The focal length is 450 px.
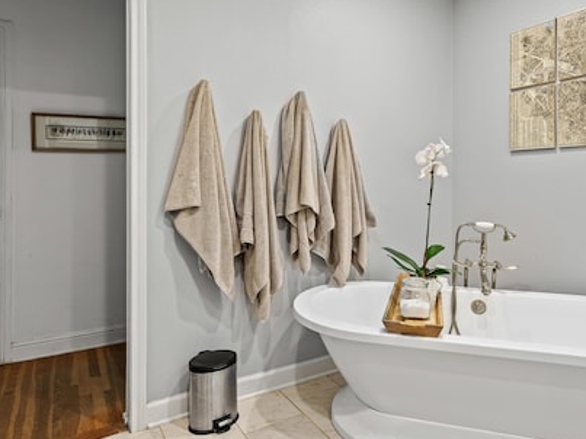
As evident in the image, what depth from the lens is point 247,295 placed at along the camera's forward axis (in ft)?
7.75

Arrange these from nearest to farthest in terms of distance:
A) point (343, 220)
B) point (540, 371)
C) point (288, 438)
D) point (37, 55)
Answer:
point (540, 371) → point (288, 438) → point (343, 220) → point (37, 55)

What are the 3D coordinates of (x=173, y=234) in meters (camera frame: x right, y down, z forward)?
(-0.56, 0.07, 2.20)

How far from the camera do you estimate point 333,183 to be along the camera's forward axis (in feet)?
8.19

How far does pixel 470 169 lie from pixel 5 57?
9.86 feet

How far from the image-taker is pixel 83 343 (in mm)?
3201

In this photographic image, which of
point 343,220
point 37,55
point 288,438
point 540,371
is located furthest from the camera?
point 37,55

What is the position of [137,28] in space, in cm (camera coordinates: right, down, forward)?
(-69, -85, 201)

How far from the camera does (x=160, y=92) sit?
2096mm

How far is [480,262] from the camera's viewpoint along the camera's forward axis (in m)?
2.20

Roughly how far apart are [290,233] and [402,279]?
2.09ft

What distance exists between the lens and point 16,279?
2961 millimetres

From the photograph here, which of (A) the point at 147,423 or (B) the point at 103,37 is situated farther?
(B) the point at 103,37

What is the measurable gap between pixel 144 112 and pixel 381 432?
1.72 meters

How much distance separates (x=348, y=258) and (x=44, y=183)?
201 cm

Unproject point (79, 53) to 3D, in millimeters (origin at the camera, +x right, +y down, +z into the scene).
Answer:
(-1415, -1114, 3035)

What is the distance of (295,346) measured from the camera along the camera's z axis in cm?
260

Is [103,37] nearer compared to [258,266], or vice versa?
[258,266]

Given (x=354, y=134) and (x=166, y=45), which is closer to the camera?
(x=166, y=45)

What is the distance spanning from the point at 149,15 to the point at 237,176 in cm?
85

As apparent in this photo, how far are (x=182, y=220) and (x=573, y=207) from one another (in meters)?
2.03

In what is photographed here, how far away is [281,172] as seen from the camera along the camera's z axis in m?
2.39

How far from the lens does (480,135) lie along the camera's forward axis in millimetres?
2856
